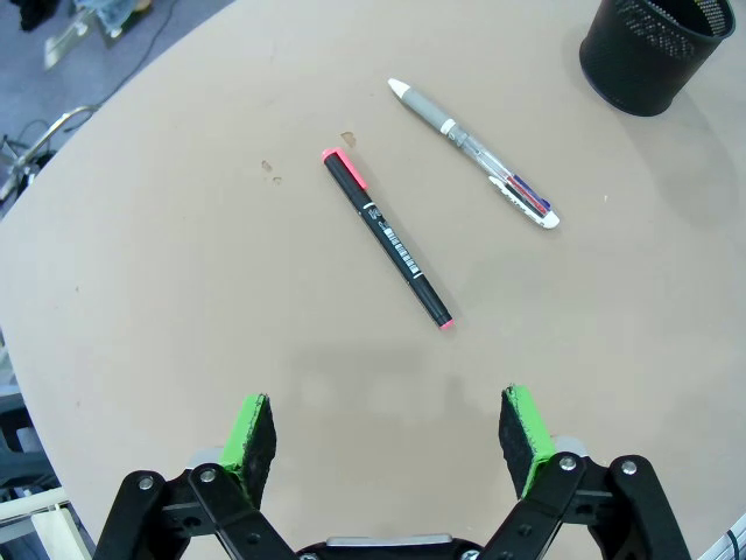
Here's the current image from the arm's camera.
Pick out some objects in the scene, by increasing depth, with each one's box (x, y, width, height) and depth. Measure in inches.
1. black mesh pen holder: [579, 0, 155, 116], 7.4 in
2. multicolor ballpoint pen: [388, 78, 172, 151], 9.3 in
3. black and pink marker: [322, 148, 131, 182], 10.1 in

